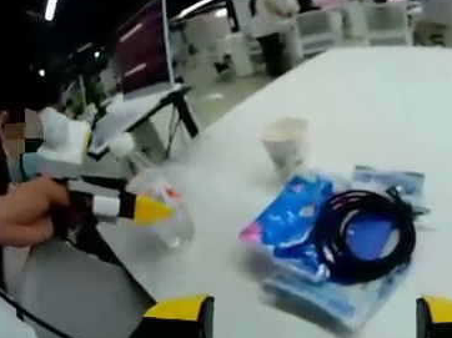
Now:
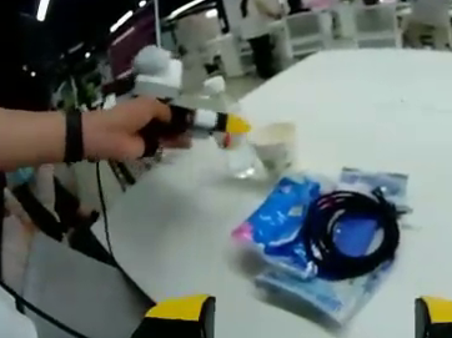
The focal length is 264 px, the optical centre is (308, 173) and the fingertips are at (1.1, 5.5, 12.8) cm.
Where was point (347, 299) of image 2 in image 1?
[360, 305]
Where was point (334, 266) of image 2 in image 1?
[346, 269]
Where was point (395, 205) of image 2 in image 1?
[411, 205]
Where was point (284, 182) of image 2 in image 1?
[295, 181]
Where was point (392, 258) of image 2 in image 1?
[408, 261]
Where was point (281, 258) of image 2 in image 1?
[291, 261]
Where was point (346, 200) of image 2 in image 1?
[360, 199]
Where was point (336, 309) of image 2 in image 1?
[348, 315]
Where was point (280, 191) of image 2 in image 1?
[290, 190]
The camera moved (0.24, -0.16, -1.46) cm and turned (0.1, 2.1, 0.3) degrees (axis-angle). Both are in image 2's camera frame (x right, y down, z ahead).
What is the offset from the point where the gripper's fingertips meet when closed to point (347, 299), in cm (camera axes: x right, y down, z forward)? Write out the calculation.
Match in image 1: (360, 305)
Lens distortion: too large to triangulate
Depth ≈ 23.6 cm
Right of the camera ≈ 3.9 cm
Down from the camera ≈ 12.5 cm
From the fingertips = (right, down, depth) - fingertips = (3.9, 12.5, 23.6) - (1.1, 5.5, 12.8) = (2.8, 7.0, 10.8) cm
Between the fingers? no
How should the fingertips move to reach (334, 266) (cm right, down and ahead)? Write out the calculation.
Match in image 1: (346, 269)
Lens distortion: small
With the camera's turn undone = (346, 269) rotated by (-0.1, -2.1, -0.3) degrees = (337, 269)
Parallax in x = 337 - 334 = 3 px, too small to triangulate
Depth ≈ 26.6 cm
Right of the camera ≈ 2.7 cm
Down from the camera ≈ 9.9 cm
From the fingertips = (right, down, depth) - fingertips = (2.7, 9.9, 26.6) - (1.1, 5.5, 12.8) = (1.6, 4.4, 13.8) cm
Between the fingers? no
